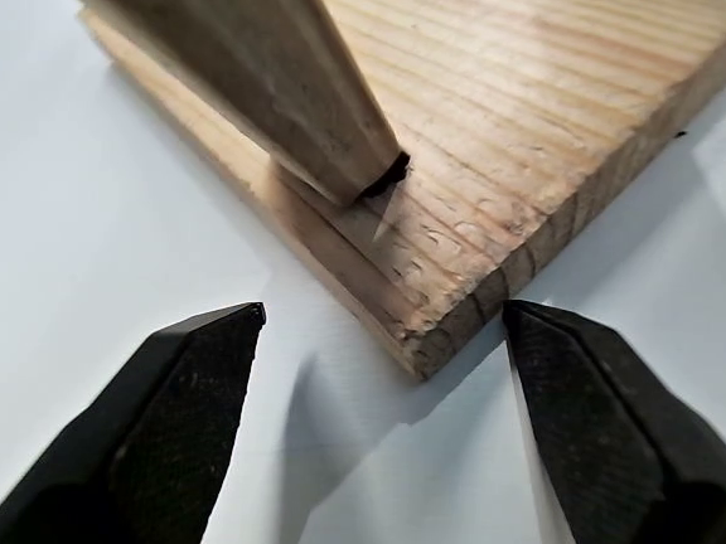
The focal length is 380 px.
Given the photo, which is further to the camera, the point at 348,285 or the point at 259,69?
the point at 348,285

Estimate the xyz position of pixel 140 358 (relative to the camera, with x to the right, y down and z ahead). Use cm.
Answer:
(-3.7, 1.5, 6.5)

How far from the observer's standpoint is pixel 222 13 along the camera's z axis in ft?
0.178

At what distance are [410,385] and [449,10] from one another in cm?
11.6

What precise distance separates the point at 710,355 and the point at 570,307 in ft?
0.097

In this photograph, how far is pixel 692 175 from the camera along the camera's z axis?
104 mm

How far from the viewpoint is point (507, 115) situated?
0.097 metres

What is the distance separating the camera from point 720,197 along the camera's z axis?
0.323 feet

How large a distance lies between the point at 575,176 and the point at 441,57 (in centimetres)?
5.7

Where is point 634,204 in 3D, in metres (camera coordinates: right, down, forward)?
(0.076, -0.019, 0.106)

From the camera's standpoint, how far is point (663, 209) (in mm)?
102

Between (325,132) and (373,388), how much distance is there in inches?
2.58

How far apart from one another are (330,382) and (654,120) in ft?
0.342

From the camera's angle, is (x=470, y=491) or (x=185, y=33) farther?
(x=470, y=491)

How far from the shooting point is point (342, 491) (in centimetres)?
9.3

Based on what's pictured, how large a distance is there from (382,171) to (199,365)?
61 millimetres

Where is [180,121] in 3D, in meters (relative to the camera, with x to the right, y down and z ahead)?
(-0.067, -0.056, 0.146)

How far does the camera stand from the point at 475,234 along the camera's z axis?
0.280 feet

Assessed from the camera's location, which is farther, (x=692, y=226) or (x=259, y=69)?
(x=692, y=226)

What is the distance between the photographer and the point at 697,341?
0.085 meters

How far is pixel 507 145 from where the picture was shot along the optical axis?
9.3cm
